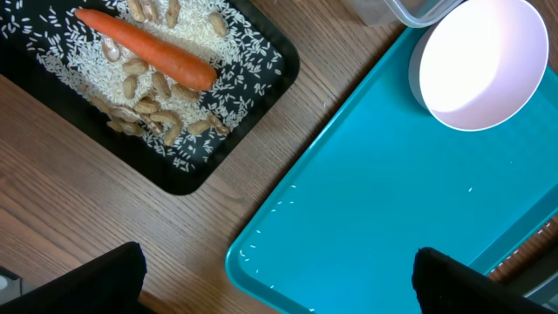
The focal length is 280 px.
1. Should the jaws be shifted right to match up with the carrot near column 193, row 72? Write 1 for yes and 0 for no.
0
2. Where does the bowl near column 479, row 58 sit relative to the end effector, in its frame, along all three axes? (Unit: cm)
right: 20.6 cm, up: 3.8 cm, forward: 23.3 cm
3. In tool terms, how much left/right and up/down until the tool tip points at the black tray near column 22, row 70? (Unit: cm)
left: 23.9 cm, up: 3.1 cm
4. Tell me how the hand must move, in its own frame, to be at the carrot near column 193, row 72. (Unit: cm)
left: 7.9 cm, up: 2.8 cm, forward: 19.6 cm
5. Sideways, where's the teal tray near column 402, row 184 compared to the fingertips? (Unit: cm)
right: 14.7 cm
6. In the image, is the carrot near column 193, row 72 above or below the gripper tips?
above
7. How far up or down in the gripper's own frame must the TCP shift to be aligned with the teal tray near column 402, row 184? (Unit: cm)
down: 10.5 cm
